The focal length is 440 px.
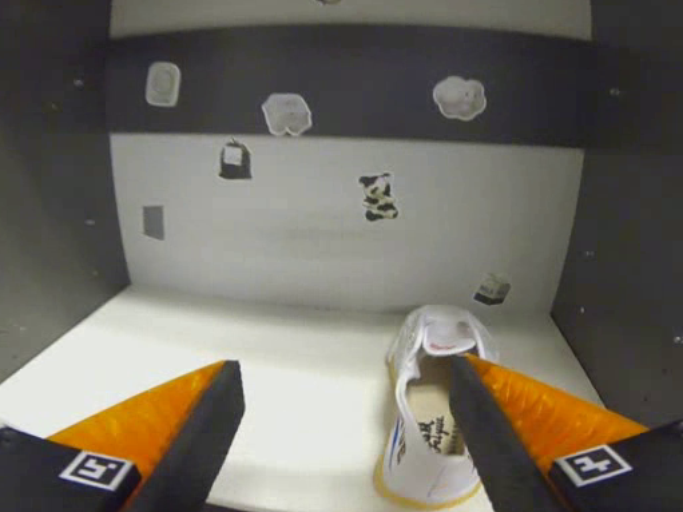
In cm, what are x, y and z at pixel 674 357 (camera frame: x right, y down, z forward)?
(21.3, 8.9, 21.3)

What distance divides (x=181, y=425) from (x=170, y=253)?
39.0 cm

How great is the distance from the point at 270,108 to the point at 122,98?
17.3 centimetres

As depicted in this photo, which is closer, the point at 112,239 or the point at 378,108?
the point at 378,108

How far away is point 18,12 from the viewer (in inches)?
8.72

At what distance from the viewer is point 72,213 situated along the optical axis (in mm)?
370

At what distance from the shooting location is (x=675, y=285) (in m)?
0.22

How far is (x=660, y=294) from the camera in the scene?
0.24 m

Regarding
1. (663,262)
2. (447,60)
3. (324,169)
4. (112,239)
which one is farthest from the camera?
(112,239)

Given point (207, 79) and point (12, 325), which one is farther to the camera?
point (207, 79)

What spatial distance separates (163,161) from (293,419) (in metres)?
0.32

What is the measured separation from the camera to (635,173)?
271 mm

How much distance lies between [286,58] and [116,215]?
28.2cm

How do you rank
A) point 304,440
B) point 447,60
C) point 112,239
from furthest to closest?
point 112,239, point 447,60, point 304,440

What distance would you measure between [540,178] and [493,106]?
0.09 meters

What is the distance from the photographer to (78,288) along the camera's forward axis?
391 millimetres

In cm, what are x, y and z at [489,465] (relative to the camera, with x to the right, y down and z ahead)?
(4.1, 7.0, 10.5)

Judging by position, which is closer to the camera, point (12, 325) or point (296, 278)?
point (12, 325)

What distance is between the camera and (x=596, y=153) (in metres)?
0.33

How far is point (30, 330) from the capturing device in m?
0.32

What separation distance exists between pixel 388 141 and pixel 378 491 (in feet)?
1.08

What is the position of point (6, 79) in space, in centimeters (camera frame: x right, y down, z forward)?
(-27.4, -14.2, 23.9)

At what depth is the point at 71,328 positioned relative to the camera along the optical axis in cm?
38.1
